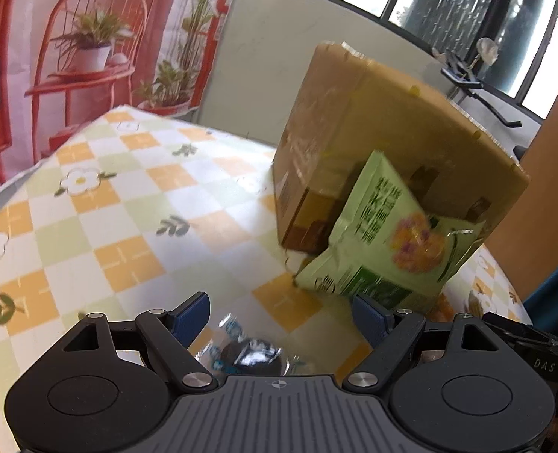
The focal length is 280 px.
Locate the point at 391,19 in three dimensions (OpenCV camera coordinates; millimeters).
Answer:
(712, -1317, 1308)

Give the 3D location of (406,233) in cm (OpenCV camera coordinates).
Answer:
(10.4, 0.6, 21.2)

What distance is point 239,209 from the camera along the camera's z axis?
0.342m

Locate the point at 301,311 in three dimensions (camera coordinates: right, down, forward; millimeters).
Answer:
(22, 82, 261)

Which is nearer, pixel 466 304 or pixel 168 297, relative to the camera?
pixel 168 297

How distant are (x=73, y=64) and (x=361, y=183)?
90.4cm

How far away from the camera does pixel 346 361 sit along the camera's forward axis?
23.3cm

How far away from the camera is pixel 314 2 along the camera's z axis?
1.162m

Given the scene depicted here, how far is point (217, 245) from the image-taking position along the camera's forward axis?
286mm

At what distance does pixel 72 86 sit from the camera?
622 millimetres

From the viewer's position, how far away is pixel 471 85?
84.9 centimetres

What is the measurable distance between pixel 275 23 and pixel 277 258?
58.42 inches

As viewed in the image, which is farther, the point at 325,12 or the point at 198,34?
the point at 325,12

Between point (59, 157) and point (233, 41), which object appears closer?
point (59, 157)

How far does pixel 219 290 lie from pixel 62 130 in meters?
0.875

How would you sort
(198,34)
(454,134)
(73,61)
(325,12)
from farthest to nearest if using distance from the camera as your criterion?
(325,12)
(198,34)
(73,61)
(454,134)

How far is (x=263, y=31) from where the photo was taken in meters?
1.273

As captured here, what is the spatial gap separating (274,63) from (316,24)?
1.112 feet

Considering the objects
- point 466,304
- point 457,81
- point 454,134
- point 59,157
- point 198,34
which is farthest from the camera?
point 198,34

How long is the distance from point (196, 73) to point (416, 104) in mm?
1247

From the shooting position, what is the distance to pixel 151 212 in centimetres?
28.6

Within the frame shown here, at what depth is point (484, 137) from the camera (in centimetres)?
22.0

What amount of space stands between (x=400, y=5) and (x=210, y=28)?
1.210m
